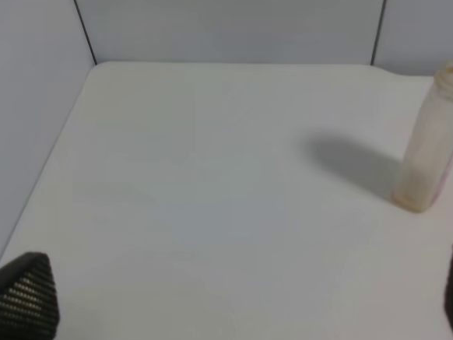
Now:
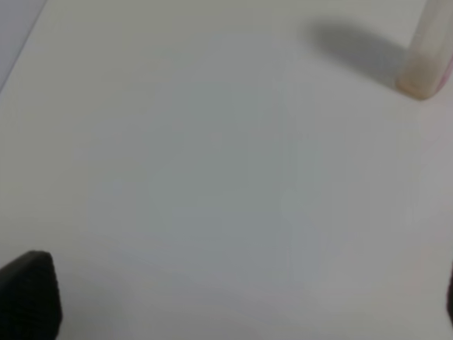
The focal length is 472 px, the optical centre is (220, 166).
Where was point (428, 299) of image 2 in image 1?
out of view
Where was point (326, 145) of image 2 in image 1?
[328, 264]
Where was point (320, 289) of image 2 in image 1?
out of view
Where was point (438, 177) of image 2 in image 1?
[437, 297]
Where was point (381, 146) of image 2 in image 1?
[380, 265]
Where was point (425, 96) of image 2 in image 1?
[420, 210]
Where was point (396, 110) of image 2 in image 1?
[393, 224]
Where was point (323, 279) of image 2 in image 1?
out of view
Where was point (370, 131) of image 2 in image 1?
[370, 248]
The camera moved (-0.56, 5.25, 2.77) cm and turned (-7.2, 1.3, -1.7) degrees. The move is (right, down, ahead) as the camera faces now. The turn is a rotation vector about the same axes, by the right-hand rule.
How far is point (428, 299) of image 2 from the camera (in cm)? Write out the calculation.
Match in image 1: out of view, so can't triangulate
Depth ≈ 30.5 cm
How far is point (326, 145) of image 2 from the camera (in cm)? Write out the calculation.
Match in image 1: (328, 264)
Lens distortion: small
Corrected for the turn = (328, 264) rotated by (7.2, -1.3, 1.7) degrees = (313, 206)
Shift in y = 206 - 145 = 61 px
Pixels from centre = 206 - 166 = 40 px
Depth = (focal length * move down - pixels from centre * move ahead) / shift = (472 * 5.25 - 40 * 2.77) / 61 = (2478 - 110.8) / 61 = 2367.2 / 61 = 38.8 cm
